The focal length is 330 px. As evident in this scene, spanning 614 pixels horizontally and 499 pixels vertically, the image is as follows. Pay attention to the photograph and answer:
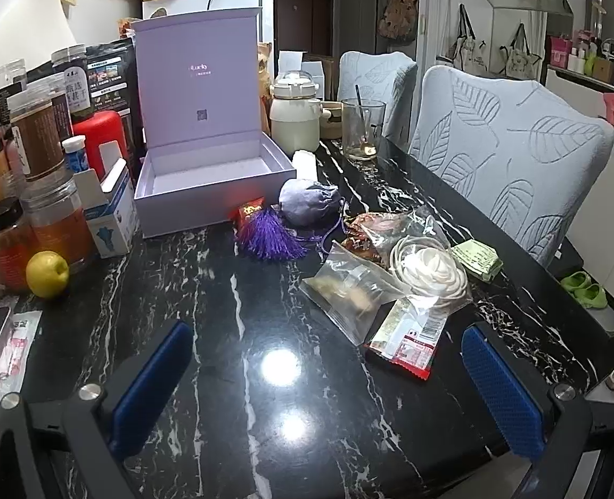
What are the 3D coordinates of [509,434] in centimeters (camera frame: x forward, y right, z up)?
(6.7, 5.4, -5.2)

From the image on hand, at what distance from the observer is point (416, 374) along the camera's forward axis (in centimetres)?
23.2

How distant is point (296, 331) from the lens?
11.15 inches

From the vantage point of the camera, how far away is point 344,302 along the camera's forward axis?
284 millimetres

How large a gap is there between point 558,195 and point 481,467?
1.247ft

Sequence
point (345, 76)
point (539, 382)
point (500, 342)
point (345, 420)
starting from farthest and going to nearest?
1. point (345, 76)
2. point (345, 420)
3. point (500, 342)
4. point (539, 382)

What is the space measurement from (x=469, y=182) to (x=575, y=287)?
1.254 meters

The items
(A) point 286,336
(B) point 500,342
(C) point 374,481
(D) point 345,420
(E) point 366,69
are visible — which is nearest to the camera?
(B) point 500,342

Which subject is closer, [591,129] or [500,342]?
[500,342]

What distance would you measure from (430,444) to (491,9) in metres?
2.687

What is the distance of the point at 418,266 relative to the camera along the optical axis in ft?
0.980

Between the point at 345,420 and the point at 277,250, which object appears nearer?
the point at 345,420

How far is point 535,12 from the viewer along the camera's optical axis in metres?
1.613

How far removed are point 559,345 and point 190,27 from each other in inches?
27.35

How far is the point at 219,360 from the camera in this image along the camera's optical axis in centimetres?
25.6

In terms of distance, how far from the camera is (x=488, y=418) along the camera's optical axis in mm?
198

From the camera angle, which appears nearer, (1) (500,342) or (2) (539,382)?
(2) (539,382)

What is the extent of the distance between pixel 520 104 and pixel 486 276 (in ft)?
1.220

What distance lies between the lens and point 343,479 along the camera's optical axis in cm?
17.5

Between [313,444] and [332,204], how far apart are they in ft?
0.989

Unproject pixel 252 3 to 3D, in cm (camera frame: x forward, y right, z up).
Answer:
(95.9, -22.0, 91.0)

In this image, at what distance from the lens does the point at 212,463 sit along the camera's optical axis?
0.600 ft

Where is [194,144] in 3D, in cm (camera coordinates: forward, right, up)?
(56.3, -21.3, 19.3)
